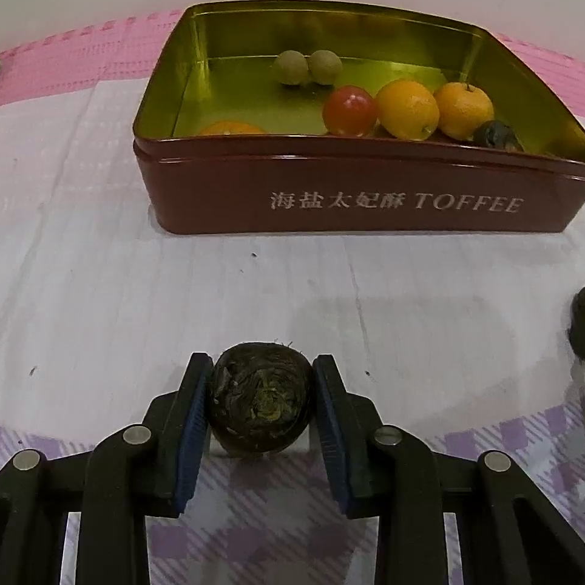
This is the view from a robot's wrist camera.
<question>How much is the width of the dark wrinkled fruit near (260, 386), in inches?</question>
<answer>about 1.2 inches</answer>
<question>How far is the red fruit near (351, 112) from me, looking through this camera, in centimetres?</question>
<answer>about 17.8 centimetres</answer>
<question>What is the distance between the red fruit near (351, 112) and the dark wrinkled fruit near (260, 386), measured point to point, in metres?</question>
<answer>about 0.145 metres</answer>
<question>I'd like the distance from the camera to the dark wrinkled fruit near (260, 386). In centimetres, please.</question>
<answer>about 9.9 centimetres</answer>
